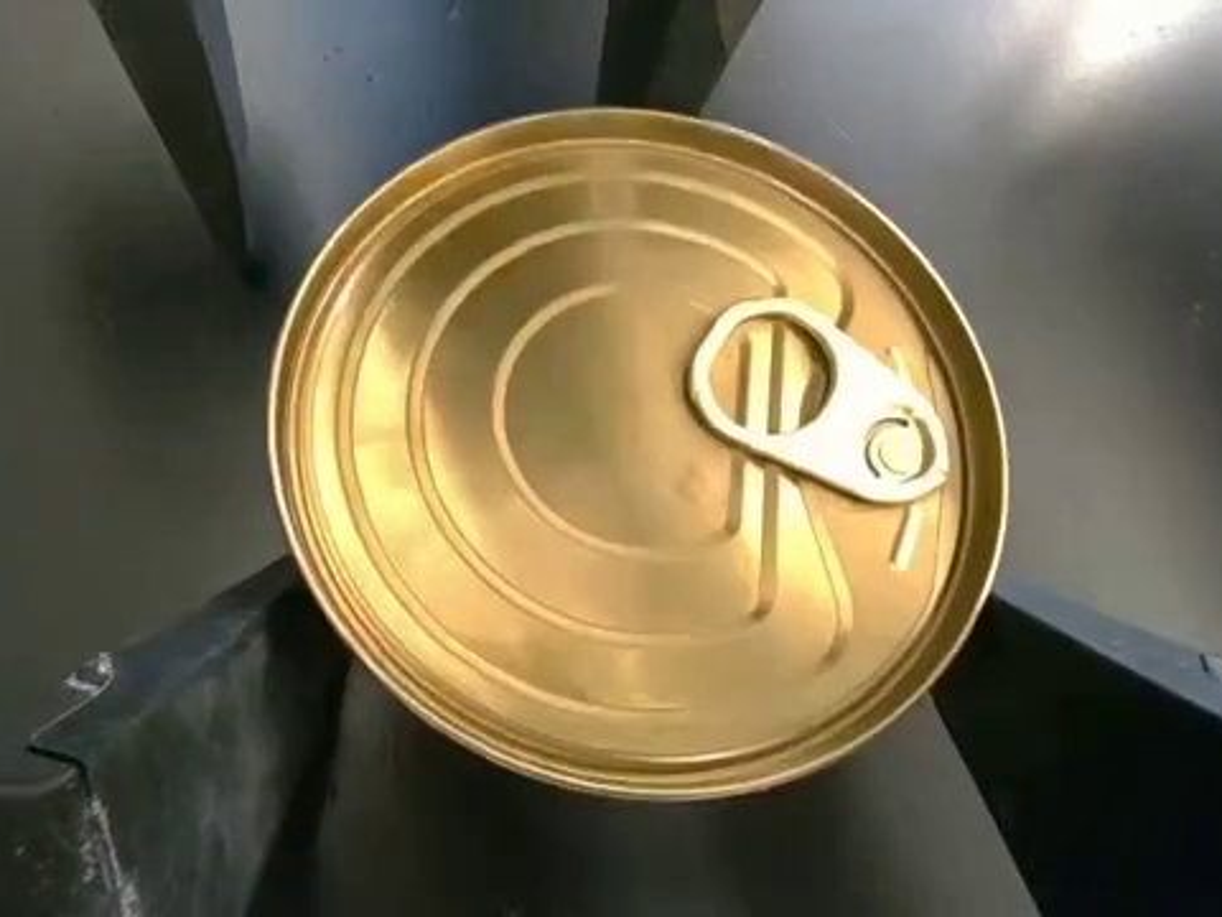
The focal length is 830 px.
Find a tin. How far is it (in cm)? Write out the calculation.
Location: (637, 424)
Endpoints: (377, 193), (898, 714)
Apparent size = sqrt((898 - 377)^2 + (714 - 193)^2) = 737 px
Actual size ≈ 7.6 cm
Distance from the camera = focal length * actual size / apparent size = 830 * 7.6 / 737 = 8.6 cm
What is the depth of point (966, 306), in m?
0.154
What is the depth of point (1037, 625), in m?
0.083
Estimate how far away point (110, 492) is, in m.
0.119
